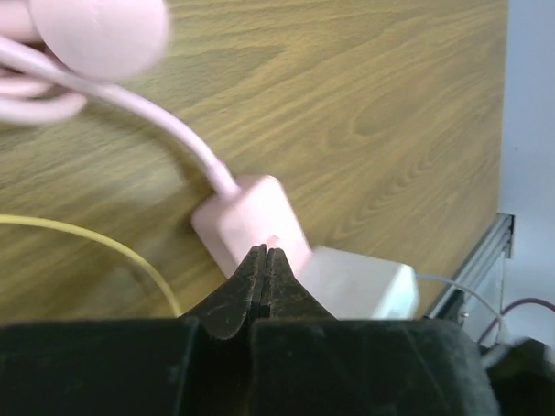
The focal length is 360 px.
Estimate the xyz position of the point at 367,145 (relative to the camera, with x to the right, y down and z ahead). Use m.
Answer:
(0.071, -0.049, 0.283)

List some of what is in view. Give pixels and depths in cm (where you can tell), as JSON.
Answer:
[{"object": "white adapter", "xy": [361, 283], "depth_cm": 16.8}, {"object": "pink coiled cord", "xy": [32, 100]}]

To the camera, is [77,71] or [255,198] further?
[255,198]

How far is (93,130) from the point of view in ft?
0.474

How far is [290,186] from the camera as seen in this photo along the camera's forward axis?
0.229 m

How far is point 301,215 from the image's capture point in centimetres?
24.1

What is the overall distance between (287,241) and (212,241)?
0.128 feet

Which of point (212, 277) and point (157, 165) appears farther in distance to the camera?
point (212, 277)

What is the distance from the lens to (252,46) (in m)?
0.192

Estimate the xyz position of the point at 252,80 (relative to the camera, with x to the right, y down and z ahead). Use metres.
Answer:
(-0.014, -0.069, 0.195)

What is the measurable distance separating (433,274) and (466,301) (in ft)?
0.477

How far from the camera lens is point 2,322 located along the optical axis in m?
0.132

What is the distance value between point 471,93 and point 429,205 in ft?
0.494

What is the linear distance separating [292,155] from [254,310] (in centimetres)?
15.4

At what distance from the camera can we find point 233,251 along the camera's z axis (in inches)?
6.46

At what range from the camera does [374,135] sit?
11.29 inches

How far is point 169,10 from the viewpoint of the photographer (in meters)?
0.158
